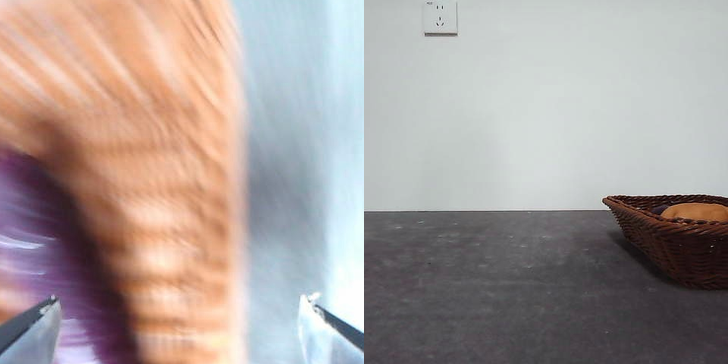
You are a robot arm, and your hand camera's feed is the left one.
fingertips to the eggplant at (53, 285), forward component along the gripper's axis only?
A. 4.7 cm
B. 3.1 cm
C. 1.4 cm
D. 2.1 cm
A
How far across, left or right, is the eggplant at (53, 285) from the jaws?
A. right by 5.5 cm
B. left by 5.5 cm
B
